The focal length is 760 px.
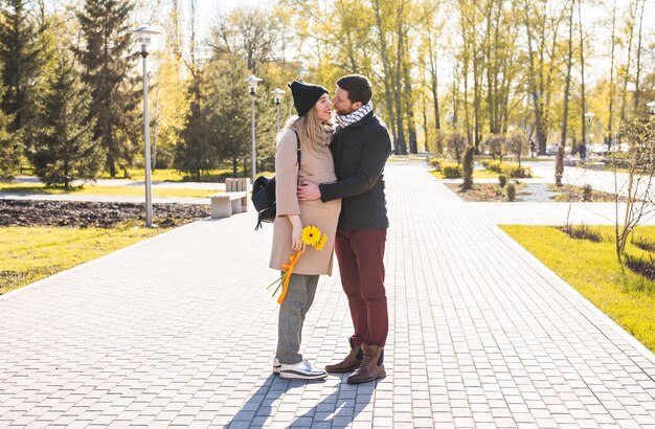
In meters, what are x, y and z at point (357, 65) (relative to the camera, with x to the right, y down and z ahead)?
(2.11, -10.57, 54.12)

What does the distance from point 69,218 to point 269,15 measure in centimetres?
3789

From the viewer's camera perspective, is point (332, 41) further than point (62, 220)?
Yes

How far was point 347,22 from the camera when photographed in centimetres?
5241

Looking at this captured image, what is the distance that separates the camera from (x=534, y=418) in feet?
13.9

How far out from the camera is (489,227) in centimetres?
1392

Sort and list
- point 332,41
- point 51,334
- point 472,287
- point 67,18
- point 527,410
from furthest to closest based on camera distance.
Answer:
point 332,41 → point 67,18 → point 472,287 → point 51,334 → point 527,410

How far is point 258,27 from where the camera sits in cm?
5069

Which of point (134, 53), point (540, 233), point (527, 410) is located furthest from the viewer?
point (134, 53)

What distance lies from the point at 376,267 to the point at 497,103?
172 feet

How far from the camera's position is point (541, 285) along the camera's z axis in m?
8.34

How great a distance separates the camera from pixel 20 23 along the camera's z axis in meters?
28.1

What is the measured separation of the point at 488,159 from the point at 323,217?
43156 millimetres

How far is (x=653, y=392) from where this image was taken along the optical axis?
4.68 m

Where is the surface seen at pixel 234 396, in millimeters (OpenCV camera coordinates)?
(-564, 1105, 4648)

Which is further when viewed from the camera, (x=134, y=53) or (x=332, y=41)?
(x=332, y=41)

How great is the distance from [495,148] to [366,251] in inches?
1417

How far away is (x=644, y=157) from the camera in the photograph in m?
10.4

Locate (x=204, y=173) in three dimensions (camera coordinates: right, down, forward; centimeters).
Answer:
(-610, -205, 3791)

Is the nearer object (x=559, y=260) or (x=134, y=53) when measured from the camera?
(x=559, y=260)

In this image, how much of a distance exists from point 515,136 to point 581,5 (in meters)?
22.4

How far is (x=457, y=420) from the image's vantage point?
4.20 meters

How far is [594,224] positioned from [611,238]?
227cm
